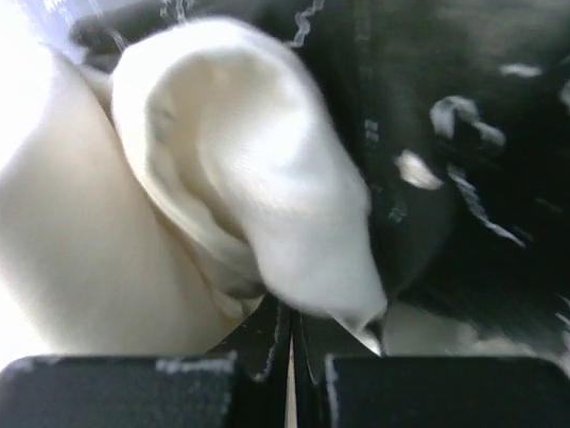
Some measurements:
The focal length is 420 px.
The spot at pixel (266, 321) is at a depth of 10 centimeters.
The spot at pixel (565, 340) is at a depth of 6 centimeters.
The spot at pixel (390, 106) is at a depth of 6 centimeters.
The spot at pixel (184, 6) is at a depth of 9 centimeters.
The spot at pixel (261, 325) is at a depth of 10 centimeters.
The spot at pixel (204, 383) is at a depth of 3 centimeters.
Looking through the camera, the spot at pixel (106, 19) is about 14 centimeters away.
The spot at pixel (261, 325) lies at a distance from the spot at pixel (565, 340) of about 6 centimeters.
